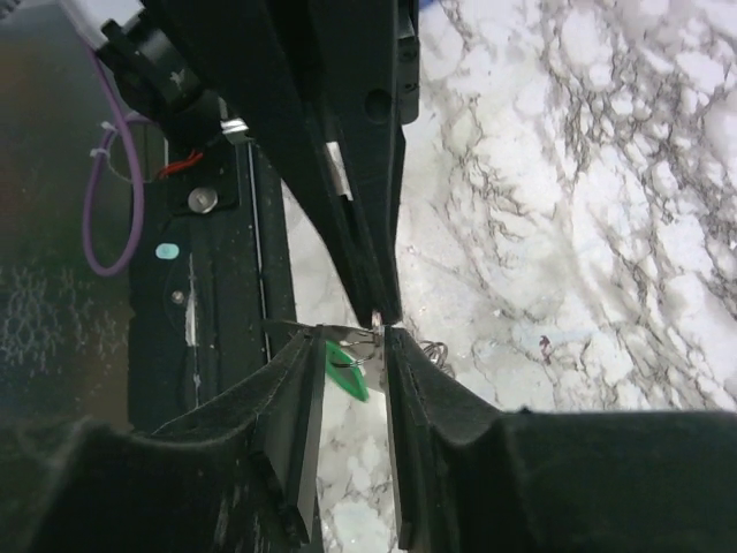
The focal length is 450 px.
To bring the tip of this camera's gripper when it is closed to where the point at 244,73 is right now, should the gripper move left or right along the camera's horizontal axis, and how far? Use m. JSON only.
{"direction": "left", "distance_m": 0.026}

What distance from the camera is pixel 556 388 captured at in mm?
369

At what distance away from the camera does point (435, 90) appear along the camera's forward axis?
1.585 feet

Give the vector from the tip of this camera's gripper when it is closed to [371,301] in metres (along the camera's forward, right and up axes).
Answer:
(0.015, 0.006, 0.012)

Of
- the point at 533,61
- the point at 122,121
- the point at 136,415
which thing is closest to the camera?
the point at 122,121

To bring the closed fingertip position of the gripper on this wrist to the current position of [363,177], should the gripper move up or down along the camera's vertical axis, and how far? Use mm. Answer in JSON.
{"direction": "up", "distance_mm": 50}

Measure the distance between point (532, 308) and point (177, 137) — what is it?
1.250 ft

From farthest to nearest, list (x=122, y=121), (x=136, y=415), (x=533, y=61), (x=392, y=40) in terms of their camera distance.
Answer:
1. (x=533, y=61)
2. (x=136, y=415)
3. (x=122, y=121)
4. (x=392, y=40)

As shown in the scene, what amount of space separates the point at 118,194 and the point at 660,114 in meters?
0.562

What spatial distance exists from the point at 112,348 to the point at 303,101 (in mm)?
375

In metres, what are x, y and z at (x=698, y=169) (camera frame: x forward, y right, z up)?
(0.428, 0.313, 0.105)

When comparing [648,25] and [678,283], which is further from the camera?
[648,25]

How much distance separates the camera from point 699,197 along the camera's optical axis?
1.370ft

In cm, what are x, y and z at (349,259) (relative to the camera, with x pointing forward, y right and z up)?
(15.2, -0.8, 0.7)

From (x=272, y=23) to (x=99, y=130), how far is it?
48.9 centimetres

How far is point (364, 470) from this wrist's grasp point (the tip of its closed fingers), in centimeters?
24.8

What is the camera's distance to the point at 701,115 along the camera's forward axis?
448 millimetres

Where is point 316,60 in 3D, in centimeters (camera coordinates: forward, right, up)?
(11.7, -1.5, 5.7)

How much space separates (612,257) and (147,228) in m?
0.442

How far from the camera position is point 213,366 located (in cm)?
39.7

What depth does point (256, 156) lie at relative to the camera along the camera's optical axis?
479 mm

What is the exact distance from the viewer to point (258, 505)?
0.223ft

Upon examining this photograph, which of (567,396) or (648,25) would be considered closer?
(567,396)

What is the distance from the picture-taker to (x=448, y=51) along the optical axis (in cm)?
50.0

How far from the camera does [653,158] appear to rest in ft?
1.429

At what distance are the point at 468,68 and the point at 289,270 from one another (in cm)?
29.4

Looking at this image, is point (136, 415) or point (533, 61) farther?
point (533, 61)
